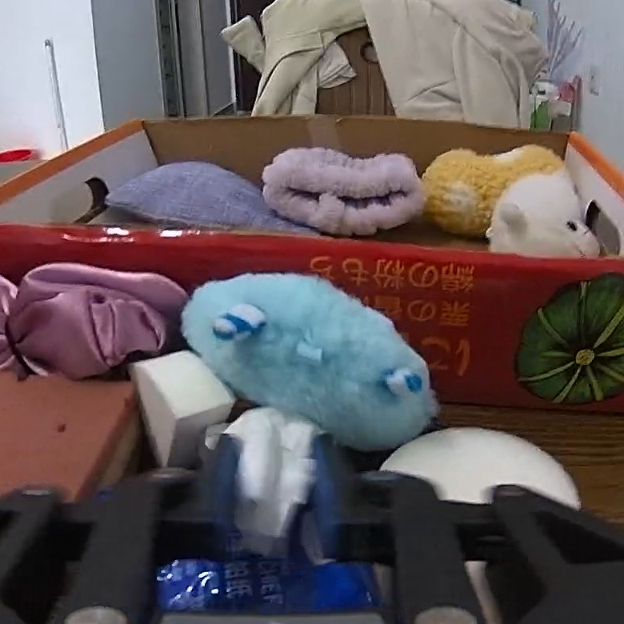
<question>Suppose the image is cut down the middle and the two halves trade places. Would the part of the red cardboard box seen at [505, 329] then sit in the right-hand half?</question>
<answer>No</answer>
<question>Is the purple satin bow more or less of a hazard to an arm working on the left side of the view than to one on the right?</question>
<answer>More</answer>
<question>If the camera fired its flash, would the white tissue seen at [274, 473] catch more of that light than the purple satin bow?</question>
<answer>Yes</answer>
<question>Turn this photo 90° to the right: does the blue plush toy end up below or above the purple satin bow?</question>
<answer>Below</answer>
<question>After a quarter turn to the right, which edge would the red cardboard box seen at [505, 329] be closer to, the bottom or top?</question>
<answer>Bottom</answer>
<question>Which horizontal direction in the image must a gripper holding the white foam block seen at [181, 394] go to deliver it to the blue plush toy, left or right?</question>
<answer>Right</answer>
